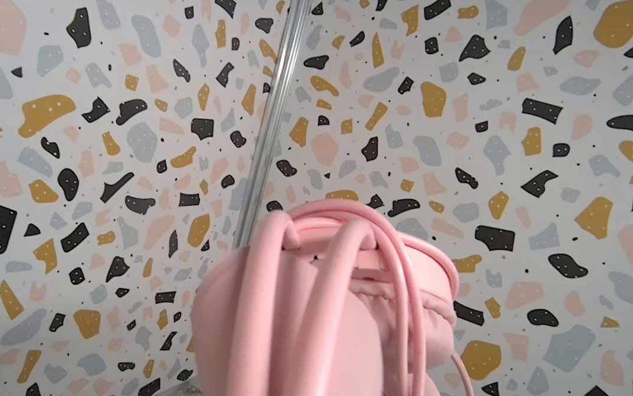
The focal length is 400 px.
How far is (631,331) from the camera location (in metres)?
0.615

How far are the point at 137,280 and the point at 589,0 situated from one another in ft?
2.644

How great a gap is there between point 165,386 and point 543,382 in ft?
2.259

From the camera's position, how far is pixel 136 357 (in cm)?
69.7

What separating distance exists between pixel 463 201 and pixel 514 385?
283 mm

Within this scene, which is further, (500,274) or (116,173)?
(500,274)

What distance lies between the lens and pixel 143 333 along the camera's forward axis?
2.291 feet

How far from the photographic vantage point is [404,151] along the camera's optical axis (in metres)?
0.759

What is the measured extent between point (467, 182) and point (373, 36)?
303 millimetres

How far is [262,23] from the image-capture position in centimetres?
76.7

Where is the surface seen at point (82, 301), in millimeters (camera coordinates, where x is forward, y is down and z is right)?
(567, 152, -368)

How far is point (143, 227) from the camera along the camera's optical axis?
639 mm

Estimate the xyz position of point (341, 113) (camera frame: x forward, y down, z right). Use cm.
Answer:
(80.7, -14.8, 4.1)

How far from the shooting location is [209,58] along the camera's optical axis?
67.7 centimetres

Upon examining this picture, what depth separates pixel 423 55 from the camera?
2.478 feet

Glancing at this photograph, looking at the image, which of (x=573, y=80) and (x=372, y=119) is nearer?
(x=573, y=80)

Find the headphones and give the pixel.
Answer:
[324,384]

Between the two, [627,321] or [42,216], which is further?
[627,321]
